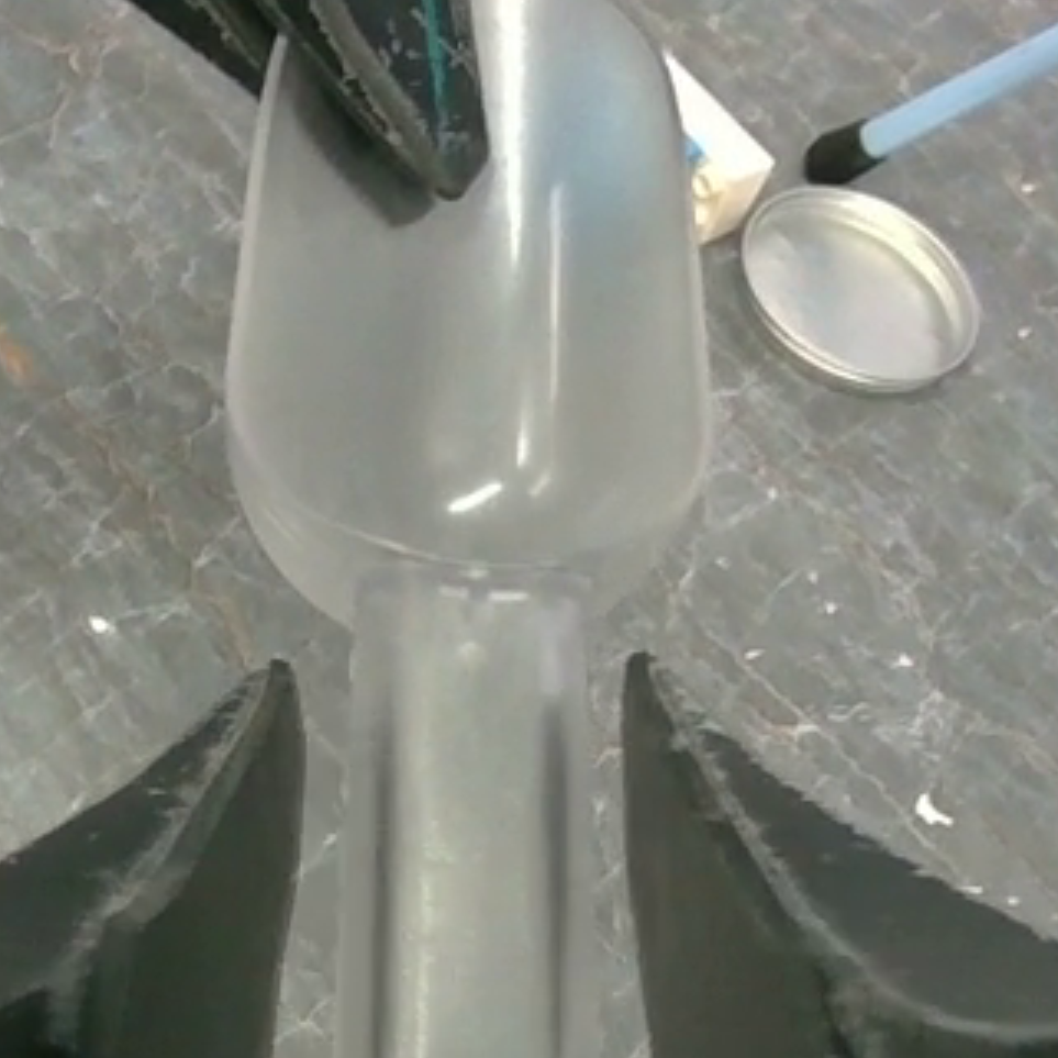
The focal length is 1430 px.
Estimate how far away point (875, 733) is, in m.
0.398
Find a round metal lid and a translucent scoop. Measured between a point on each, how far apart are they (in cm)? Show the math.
Round metal lid: at (865, 298), depth: about 48.7 cm
Translucent scoop: at (466, 334), depth: about 19.3 cm
Gap in the image plane: about 14.5 cm
Depth gap = 48.7 - 19.3 = 29.4 cm
Straight-line distance = sqrt(gap in the image plane^2 + depth gap^2) = sqrt(14.5^2 + 29.4^2) = 32.8 cm
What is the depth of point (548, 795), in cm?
15.3
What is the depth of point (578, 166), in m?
0.206
